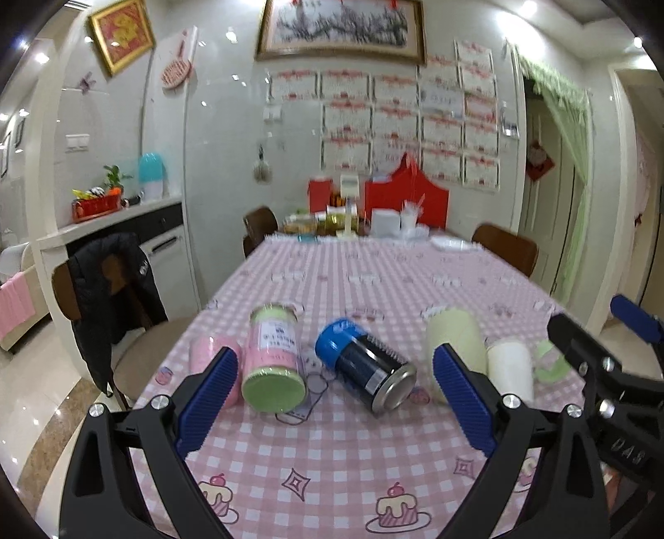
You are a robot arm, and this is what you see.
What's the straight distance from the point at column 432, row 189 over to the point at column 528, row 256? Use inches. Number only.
22.3
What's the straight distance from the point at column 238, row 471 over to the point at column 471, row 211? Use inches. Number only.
64.0
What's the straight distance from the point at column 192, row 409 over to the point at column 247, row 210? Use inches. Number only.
57.3
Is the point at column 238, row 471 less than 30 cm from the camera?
yep
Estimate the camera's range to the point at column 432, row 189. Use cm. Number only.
112.9
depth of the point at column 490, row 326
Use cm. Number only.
40.5
